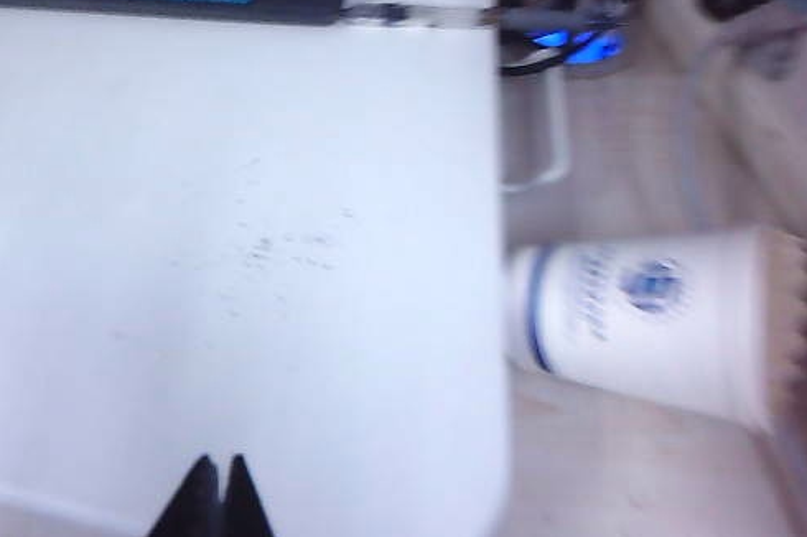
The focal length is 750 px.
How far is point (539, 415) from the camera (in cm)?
32.0
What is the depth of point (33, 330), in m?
0.304
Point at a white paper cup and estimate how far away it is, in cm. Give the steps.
Location: (684, 322)
Opposite edges: (632, 396), (673, 238)
Span in pixels = √((673 − 632)² + (396 − 238)²) = 163 px
True span ≈ 6.1 cm
Depth = focal length × true span / span in pixels = 750 × 6.1 / 163 = 28.1 cm
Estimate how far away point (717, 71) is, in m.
0.408
